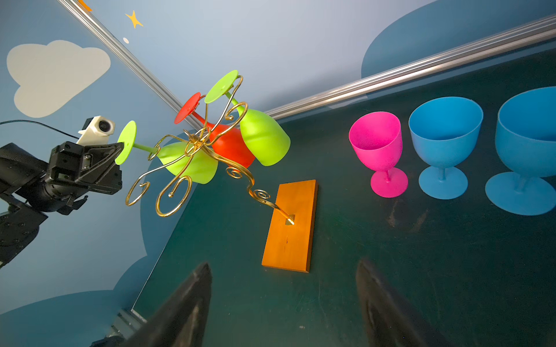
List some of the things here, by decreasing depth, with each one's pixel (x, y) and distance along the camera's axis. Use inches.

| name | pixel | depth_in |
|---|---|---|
| pink plastic goblet | [375, 138] | 15.4 |
| blue plastic goblet | [444, 131] | 13.1 |

